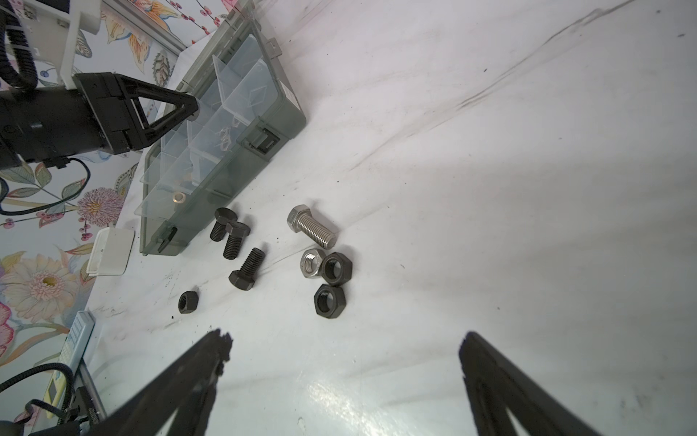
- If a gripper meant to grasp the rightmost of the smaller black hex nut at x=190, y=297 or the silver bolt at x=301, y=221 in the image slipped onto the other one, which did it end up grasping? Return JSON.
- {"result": "the smaller black hex nut"}
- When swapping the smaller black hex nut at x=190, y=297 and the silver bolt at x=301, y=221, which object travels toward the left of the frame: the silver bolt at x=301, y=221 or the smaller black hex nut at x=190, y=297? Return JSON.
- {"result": "the silver bolt"}
